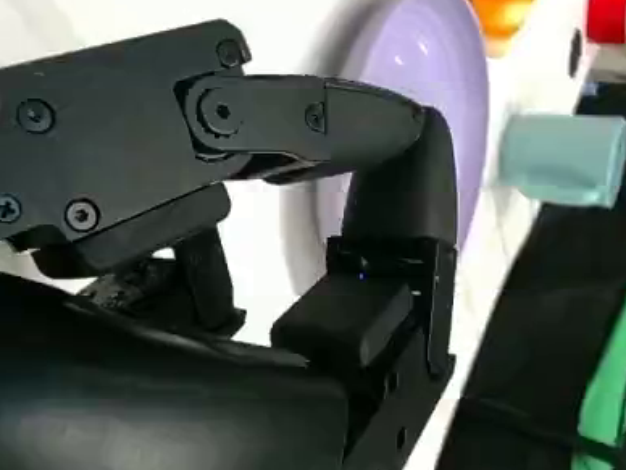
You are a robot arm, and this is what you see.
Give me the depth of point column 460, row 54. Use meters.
0.392

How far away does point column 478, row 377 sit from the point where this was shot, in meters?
0.931

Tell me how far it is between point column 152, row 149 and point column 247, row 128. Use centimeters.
1.4

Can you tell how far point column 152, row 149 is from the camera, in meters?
0.080

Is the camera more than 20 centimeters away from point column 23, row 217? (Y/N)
N

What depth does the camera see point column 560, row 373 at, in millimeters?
890

